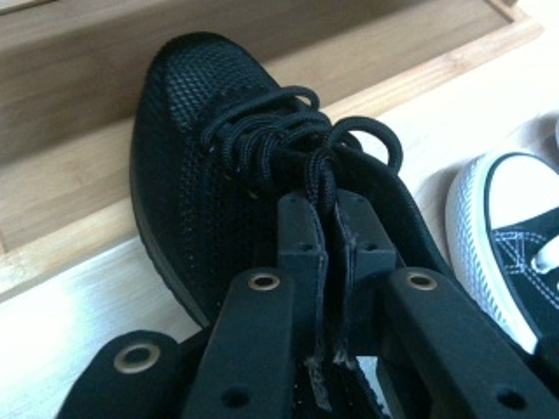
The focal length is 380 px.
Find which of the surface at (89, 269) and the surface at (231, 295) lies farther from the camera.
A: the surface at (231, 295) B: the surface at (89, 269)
B: the surface at (89, 269)
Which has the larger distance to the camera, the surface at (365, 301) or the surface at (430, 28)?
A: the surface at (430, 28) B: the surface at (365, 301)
A: the surface at (430, 28)
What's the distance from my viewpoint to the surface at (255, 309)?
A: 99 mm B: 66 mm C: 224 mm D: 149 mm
B: 66 mm
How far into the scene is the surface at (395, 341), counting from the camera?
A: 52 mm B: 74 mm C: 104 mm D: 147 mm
B: 74 mm
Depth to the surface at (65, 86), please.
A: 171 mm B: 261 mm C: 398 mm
B: 261 mm
